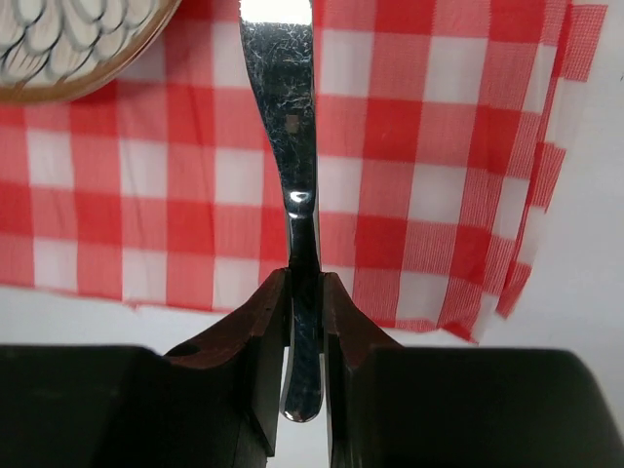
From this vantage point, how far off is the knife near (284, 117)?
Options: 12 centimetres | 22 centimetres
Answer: 12 centimetres
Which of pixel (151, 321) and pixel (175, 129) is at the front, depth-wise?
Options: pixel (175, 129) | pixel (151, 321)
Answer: pixel (175, 129)
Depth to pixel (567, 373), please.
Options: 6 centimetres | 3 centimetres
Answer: 3 centimetres
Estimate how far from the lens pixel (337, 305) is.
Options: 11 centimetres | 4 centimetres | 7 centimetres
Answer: 11 centimetres
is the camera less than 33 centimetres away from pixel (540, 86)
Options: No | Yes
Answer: Yes
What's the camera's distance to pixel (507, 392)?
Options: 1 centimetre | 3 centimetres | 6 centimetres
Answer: 3 centimetres
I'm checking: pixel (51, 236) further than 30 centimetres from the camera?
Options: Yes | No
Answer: No
